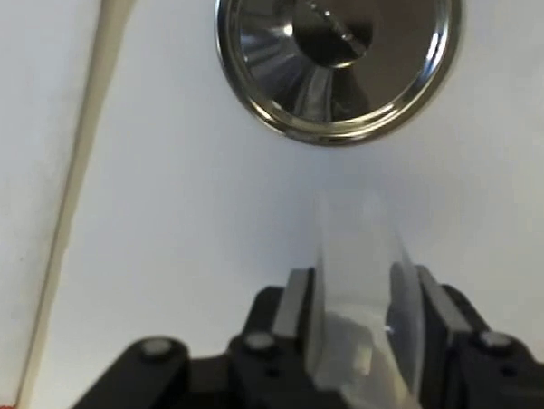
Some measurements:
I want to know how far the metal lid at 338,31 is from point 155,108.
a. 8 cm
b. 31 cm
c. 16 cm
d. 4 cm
a.
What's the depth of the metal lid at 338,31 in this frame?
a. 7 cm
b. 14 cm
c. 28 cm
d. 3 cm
c.
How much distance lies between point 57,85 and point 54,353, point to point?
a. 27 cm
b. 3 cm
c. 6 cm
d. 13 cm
d.
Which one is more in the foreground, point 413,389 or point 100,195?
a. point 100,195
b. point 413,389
b.
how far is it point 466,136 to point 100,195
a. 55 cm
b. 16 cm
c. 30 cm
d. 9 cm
b.
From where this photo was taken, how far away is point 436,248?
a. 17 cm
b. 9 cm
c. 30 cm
c.
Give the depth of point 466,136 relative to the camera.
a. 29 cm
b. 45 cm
a.
